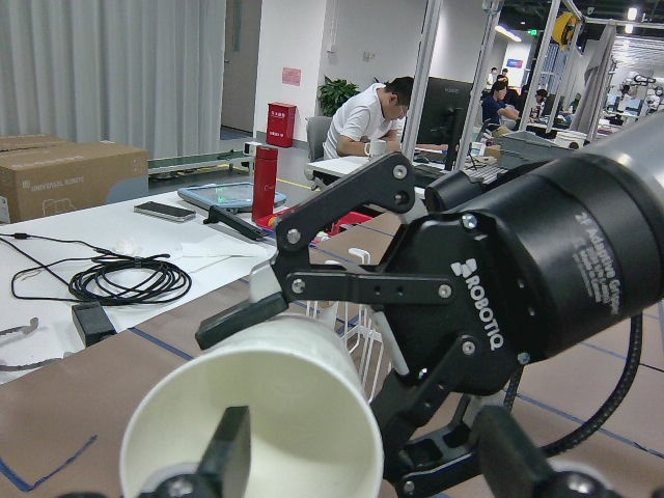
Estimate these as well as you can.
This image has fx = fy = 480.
The range from the camera to the spot at (158,264) is 106.5 cm.
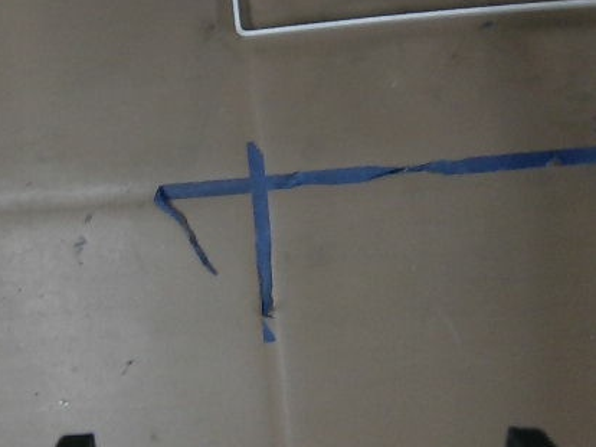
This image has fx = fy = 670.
The range from the camera to the spot at (130,330) is 43.1 cm.
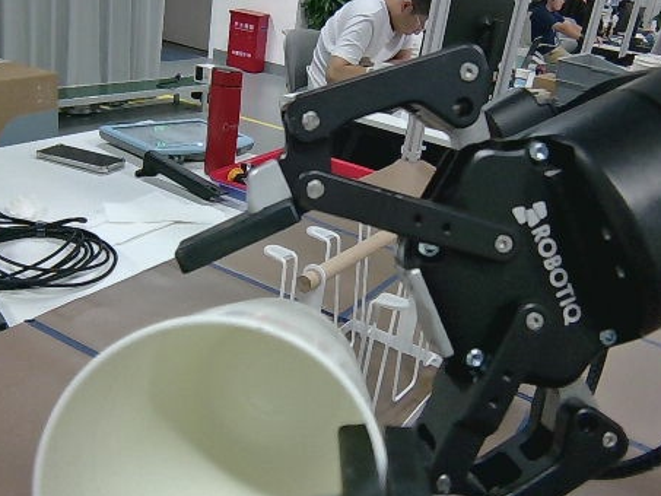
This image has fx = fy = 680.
The range from the camera to the spot at (419,280) is 19.9 cm.
